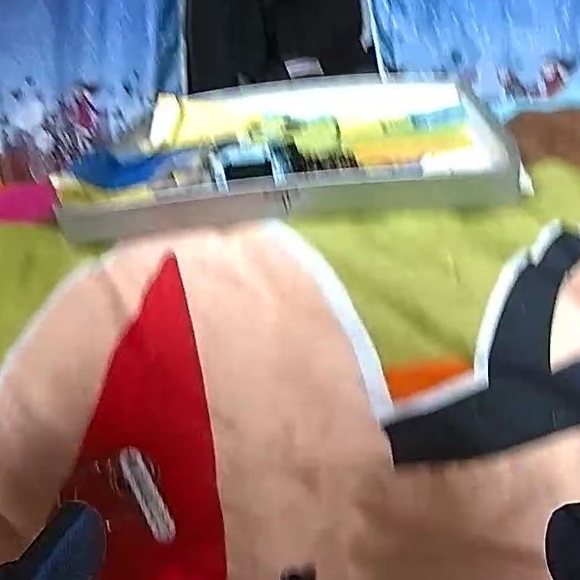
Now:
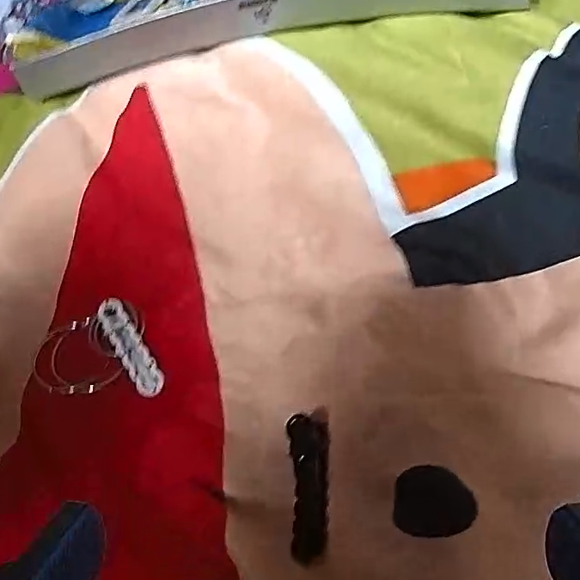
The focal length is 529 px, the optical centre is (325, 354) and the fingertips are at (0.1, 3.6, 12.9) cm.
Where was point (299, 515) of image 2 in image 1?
out of view
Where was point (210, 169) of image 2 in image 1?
[228, 347]
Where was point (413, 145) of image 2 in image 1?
[403, 342]
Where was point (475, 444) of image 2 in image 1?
out of view
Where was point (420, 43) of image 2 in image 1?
[418, 244]
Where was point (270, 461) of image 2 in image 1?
out of view
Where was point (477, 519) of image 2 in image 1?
out of view
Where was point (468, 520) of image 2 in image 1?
out of view
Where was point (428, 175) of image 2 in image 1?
[414, 371]
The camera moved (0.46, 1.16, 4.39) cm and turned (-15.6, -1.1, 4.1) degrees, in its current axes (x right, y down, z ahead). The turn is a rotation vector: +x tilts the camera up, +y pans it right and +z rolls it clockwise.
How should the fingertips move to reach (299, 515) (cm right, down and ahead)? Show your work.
Same point in image 1: out of view, so can't triangulate
Estimated depth ~ 18.4 cm
Right of the camera ~ -1.0 cm
Down from the camera ~ 5.8 cm
Offset = (right, down, depth) - fingertips = (-1.0, 5.8, 18.4) - (0.1, 3.6, 12.9) = (-1.1, 2.2, 5.5) cm
Would closing now pinch that exact spot? no
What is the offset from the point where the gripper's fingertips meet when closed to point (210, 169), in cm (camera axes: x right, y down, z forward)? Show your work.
Same point in image 1: (228, 347)
Lens distortion: too large to triangulate
Estimated depth ~ 27.9 cm
Right of the camera ~ -6.4 cm
Down from the camera ~ -10.4 cm
Offset = (right, down, depth) - fingertips = (-6.4, -10.4, 27.9) - (0.1, 3.6, 12.9) = (-6.5, -14.0, 15.0) cm
Would closing now pinch that exact spot? no
